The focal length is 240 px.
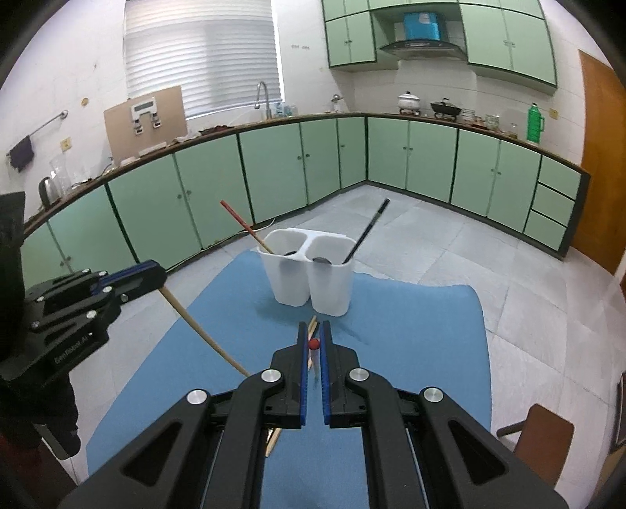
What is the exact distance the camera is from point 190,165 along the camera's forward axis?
1218 mm

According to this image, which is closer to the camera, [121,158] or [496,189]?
[121,158]

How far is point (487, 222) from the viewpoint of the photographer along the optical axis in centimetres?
165.0

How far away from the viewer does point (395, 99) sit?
2153 millimetres

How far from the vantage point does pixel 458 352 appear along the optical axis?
1.049ft

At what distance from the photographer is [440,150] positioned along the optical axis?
168.1 centimetres

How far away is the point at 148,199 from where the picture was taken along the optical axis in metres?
1.12

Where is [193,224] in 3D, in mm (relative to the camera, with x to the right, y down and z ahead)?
(-773, -270, 1402)

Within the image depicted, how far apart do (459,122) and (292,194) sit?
1.68 m

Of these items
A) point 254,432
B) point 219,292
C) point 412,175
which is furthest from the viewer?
point 412,175

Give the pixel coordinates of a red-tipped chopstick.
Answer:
[313, 344]

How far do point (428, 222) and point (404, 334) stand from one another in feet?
5.27

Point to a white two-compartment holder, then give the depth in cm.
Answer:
(309, 273), 36.5 cm

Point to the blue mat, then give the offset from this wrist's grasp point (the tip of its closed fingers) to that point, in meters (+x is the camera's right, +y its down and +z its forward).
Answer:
(411,333), offset (0.163, 0.076, 0.238)

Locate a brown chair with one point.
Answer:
[543, 443]

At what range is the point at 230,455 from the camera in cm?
4.4

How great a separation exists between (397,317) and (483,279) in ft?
3.72

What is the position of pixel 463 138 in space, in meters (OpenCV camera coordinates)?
(1.214, -1.037, 1.462)

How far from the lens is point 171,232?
131.7 cm

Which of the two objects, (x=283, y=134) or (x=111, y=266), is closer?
(x=111, y=266)

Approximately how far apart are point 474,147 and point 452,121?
0.37m
